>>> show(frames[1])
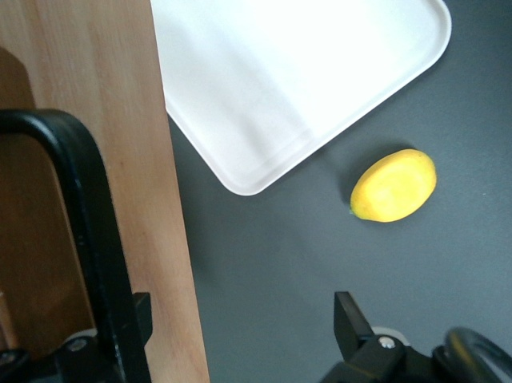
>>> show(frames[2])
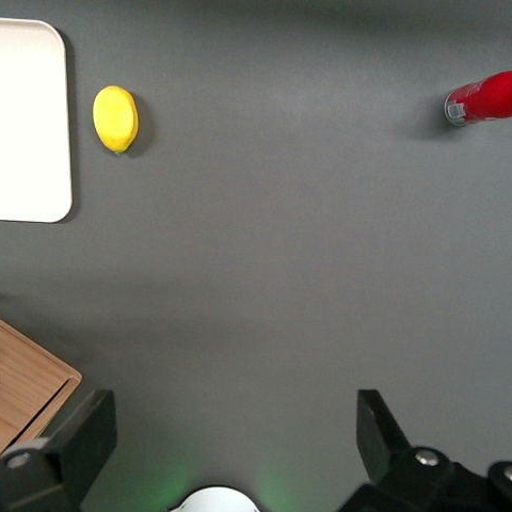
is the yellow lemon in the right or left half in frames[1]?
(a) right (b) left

(a) right

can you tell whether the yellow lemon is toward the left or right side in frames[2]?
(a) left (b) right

(a) left

